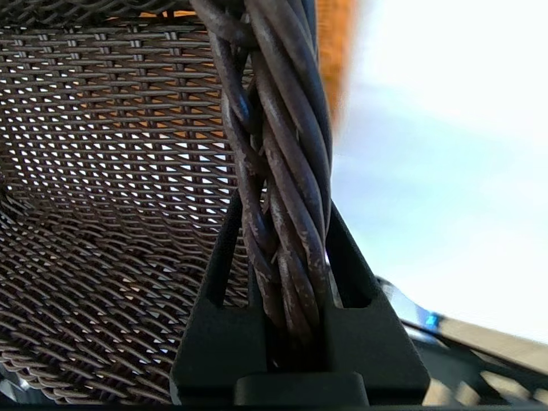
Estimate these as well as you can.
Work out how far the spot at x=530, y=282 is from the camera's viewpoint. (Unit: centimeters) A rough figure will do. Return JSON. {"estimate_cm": 40}
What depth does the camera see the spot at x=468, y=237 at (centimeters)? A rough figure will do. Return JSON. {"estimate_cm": 41}
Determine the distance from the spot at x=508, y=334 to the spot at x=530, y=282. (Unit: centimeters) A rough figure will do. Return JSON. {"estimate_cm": 6}
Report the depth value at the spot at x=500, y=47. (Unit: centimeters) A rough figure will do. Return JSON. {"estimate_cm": 35}
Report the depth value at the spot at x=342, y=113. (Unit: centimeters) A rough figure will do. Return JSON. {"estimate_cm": 42}
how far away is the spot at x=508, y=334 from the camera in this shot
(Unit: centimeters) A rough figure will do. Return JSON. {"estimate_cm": 42}
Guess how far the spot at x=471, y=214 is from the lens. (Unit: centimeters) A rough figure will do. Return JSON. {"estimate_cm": 40}
